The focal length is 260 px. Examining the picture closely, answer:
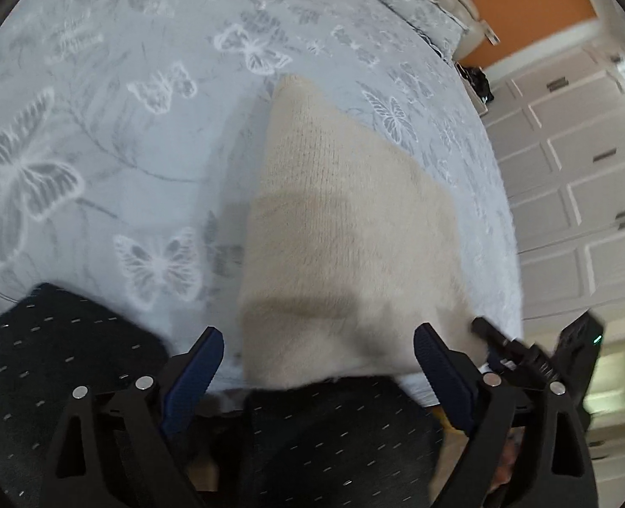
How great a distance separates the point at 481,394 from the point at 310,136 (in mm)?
190

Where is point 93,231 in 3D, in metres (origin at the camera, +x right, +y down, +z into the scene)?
(-0.157, -0.016, 0.138)

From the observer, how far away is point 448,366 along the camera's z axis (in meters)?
0.080

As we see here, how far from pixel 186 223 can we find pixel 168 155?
0.063 metres

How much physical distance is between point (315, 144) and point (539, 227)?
1702mm

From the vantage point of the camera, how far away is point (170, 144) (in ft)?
0.610

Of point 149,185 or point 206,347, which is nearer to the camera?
point 206,347

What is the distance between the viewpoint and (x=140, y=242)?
0.159 m

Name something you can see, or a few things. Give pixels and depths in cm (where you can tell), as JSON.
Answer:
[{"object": "cream knit garment", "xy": [343, 232]}, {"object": "butterfly-print bedspread", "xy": [105, 147], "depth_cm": 15.0}]

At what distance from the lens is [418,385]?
28.7cm

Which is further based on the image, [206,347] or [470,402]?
[206,347]

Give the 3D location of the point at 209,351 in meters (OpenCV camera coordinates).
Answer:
(-0.043, 0.040, 0.096)

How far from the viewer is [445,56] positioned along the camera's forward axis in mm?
1026

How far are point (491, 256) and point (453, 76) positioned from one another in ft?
3.647

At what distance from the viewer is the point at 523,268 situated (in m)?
1.208

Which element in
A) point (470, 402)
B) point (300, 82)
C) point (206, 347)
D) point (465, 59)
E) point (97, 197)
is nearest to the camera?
point (470, 402)

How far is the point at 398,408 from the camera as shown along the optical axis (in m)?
0.184

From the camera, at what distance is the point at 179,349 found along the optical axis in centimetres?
16.1
